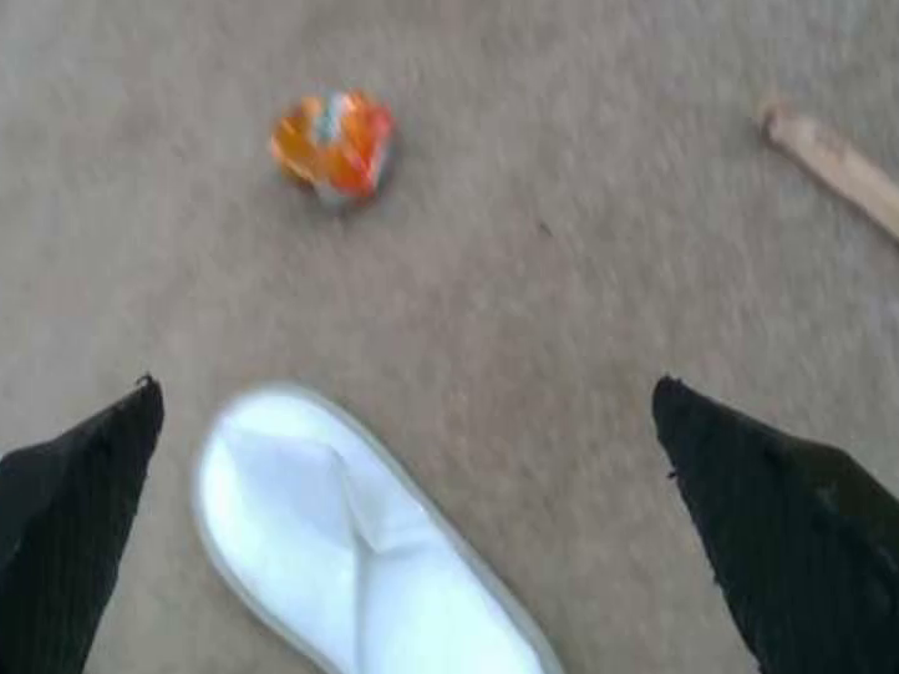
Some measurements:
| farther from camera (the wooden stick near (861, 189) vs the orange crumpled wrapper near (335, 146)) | the orange crumpled wrapper |
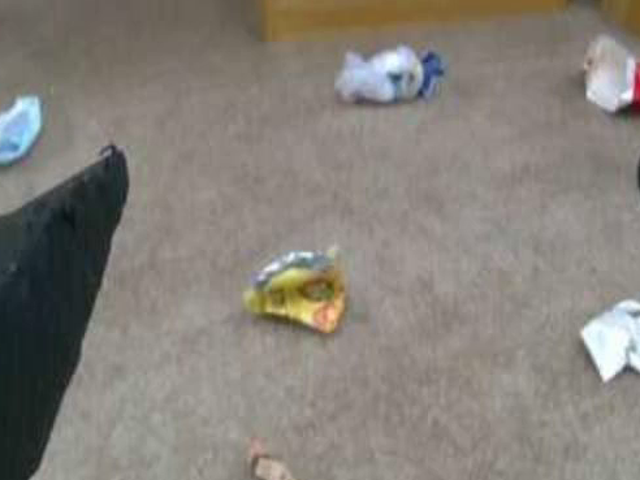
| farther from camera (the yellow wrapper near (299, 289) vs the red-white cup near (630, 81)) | the red-white cup |
